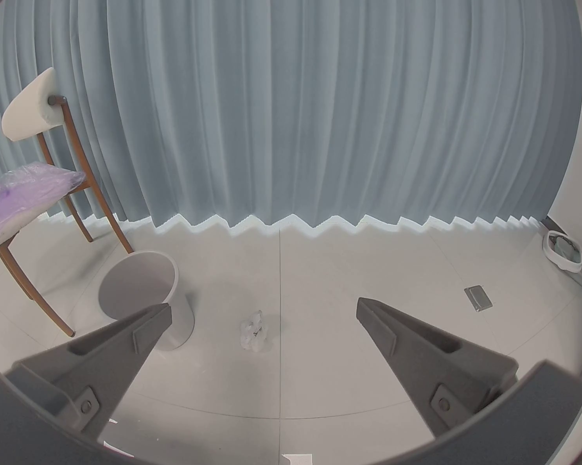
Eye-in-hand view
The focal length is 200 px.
Camera-to-surface at (338, 158) range? 77.0 cm
Camera-to-surface at (188, 373) range? 46.3 cm
Camera-to-surface at (273, 159) range? 73.8 cm
